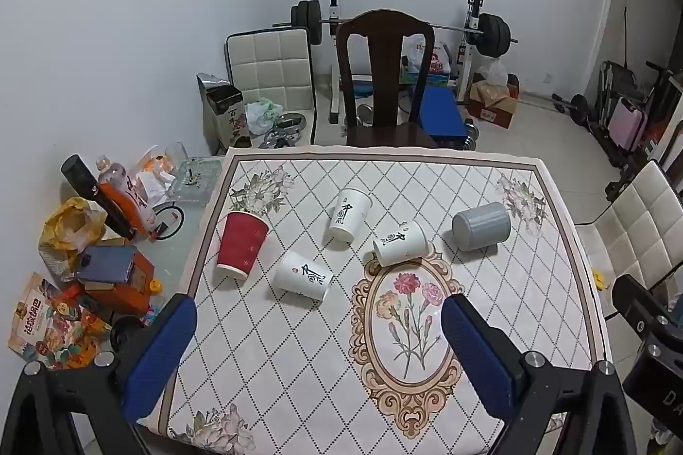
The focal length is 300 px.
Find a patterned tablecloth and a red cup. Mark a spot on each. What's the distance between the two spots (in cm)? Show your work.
Patterned tablecloth: pixel (412, 413), depth ≈ 36.9 cm
Red cup: pixel (241, 244), depth ≈ 52.7 cm
Gap across the image ≈ 38.4 cm
Depth gap = 52.7 - 36.9 = 15.8 cm
Total distance = √(gap across the image² + depth gap²) = √(38.4² + 15.8²) = 41.5 cm
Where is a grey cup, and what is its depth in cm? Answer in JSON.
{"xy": [481, 227], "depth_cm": 49.0}
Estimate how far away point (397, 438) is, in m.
0.346
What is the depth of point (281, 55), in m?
1.248
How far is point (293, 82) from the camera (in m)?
1.330
